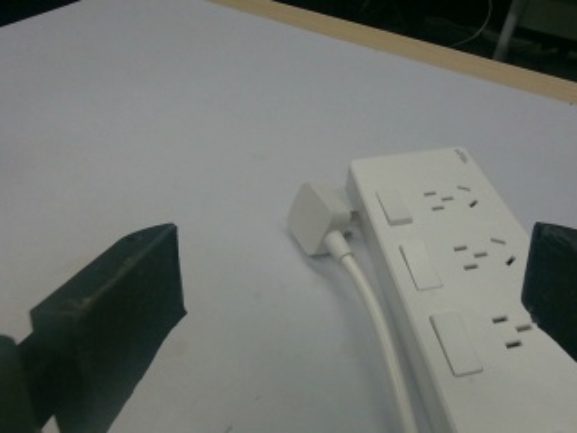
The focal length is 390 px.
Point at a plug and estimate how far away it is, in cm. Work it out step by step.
Pixel: (320, 211)
Opposite edges: (298, 239), (337, 190)
Apparent size = sqrt((337 - 298)^2 + (239 - 190)^2) = 63 px
Physical size ≈ 3.9 cm
Distance = focal length * physical size / apparent size = 390 * 3.9 / 63 = 24.1 cm
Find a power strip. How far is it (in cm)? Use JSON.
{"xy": [502, 383], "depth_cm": 16.8}
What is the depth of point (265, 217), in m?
0.27
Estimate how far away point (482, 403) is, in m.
0.16
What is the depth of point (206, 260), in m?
0.24
